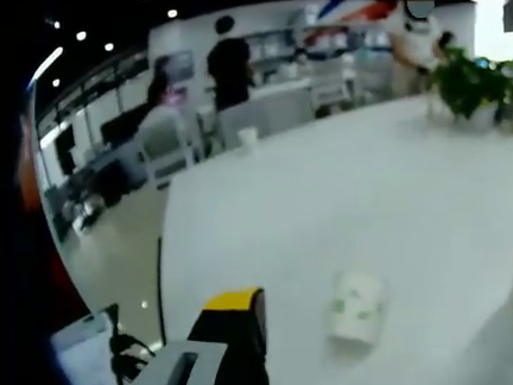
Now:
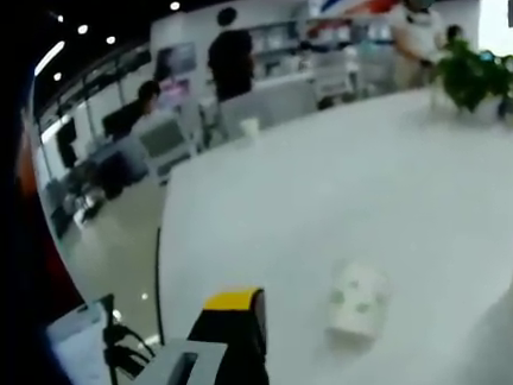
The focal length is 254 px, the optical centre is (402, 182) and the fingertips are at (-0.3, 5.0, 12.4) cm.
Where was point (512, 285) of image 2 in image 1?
[510, 293]
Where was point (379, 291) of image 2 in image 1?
[379, 299]
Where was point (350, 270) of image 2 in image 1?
[350, 279]
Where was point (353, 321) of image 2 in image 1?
[354, 328]
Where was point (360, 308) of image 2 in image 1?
[361, 315]
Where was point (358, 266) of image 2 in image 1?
[357, 275]
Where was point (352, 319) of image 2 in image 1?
[353, 326]
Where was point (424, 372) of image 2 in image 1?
[424, 376]
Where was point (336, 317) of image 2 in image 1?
[337, 325]
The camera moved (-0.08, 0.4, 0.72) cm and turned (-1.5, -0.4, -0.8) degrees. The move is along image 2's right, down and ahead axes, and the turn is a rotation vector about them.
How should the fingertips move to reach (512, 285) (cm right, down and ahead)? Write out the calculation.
Same point in image 1: (510, 293)
Lens distortion: too large to triangulate
Depth ≈ 29.8 cm
Right of the camera ≈ 14.7 cm
Down from the camera ≈ 13.8 cm
Offset = (right, down, depth) − fingertips = (14.7, 13.8, 29.8) − (-0.3, 5.0, 12.4) = (15.0, 8.8, 17.4) cm
Between the fingers? no
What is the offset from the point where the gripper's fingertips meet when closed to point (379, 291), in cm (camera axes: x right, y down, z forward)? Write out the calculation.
Same point in image 1: (379, 299)
Lens distortion: small
Corrected for the turn = (379, 299) rotated by (1.5, 0.4, 0.8) degrees = (379, 291)
Shift in x = 379 − 379 = 0 px, too small to triangulate
Depth ≈ 27.6 cm
Right of the camera ≈ -2.7 cm
Down from the camera ≈ 12.6 cm
Offset = (right, down, depth) − fingertips = (-2.7, 12.6, 27.6) − (-0.3, 5.0, 12.4) = (-2.4, 7.6, 15.2) cm
Between the fingers? no
